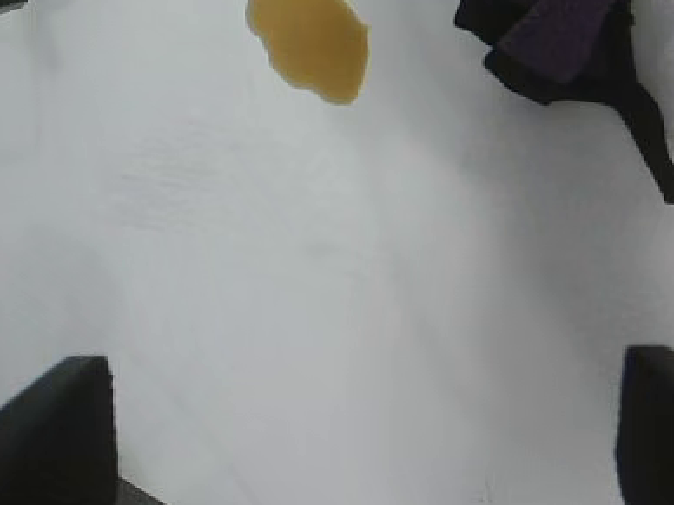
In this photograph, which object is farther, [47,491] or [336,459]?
[336,459]

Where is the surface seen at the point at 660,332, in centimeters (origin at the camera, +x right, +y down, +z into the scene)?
(10.4, 2.5, 28.7)

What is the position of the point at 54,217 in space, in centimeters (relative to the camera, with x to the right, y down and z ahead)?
(-15.9, -2.0, 50.5)

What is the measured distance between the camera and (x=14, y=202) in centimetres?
53.1

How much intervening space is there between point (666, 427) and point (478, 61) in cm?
22.5

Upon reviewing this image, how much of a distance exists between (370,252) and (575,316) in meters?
0.09

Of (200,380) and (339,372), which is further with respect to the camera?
(200,380)

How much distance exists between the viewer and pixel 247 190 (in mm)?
400

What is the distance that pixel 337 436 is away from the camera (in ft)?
1.28

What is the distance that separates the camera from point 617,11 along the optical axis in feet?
0.88

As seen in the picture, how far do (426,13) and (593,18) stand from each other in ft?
0.26

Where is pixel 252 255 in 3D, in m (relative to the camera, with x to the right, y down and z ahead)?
(-0.038, 0.001, 0.406)

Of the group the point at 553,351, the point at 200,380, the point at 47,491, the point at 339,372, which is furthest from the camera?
the point at 200,380

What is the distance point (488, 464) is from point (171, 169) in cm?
20.5

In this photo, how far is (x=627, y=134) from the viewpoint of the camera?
0.28 meters

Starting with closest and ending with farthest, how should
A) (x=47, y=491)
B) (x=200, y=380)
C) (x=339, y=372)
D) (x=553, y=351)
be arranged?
(x=47, y=491) < (x=553, y=351) < (x=339, y=372) < (x=200, y=380)

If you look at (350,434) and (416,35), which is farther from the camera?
(350,434)

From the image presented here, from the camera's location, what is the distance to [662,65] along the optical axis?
26.9cm

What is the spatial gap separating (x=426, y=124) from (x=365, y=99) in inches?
1.19

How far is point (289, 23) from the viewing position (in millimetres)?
365

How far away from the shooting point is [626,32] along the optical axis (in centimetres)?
26.9

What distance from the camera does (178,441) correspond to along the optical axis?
467 millimetres

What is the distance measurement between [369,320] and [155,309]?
0.460ft
